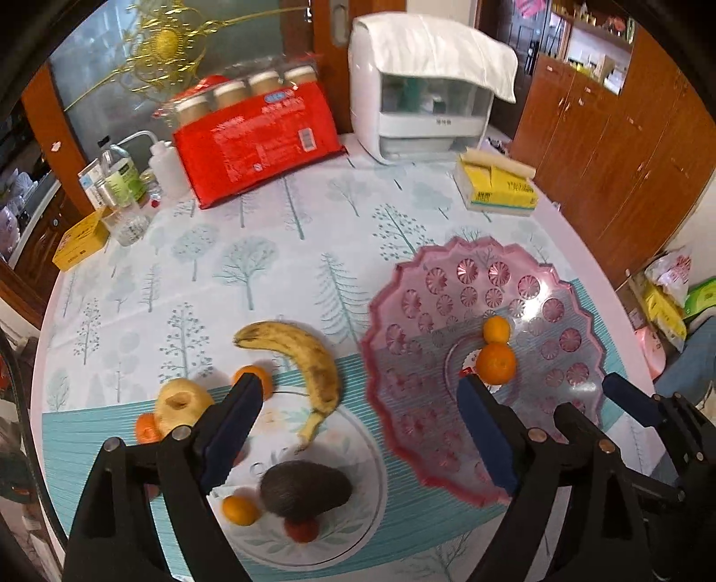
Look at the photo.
Input: Estimate the camera's range to the spot at pixel <482, 443>.
Output: About 0.080 metres
Input: Estimate the camera's range to the spot at pixel <563, 416>.
Output: About 0.117 metres
Input: Estimate the camera's range to the spot at pixel <239, 255>.
Output: About 0.368 metres
